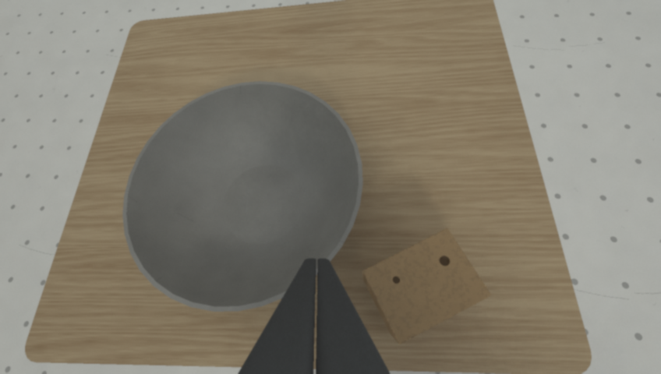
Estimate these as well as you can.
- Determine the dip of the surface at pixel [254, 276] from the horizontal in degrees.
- 45 degrees
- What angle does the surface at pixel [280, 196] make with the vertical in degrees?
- 90 degrees
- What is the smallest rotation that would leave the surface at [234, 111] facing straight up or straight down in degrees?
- 62 degrees
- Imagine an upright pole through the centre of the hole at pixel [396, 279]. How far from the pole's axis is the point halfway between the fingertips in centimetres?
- 4 cm
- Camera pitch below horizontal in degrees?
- 68 degrees
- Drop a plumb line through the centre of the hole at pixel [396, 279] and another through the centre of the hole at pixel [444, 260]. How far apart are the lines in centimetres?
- 3 cm
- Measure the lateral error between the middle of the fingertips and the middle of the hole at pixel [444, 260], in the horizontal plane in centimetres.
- 7 cm
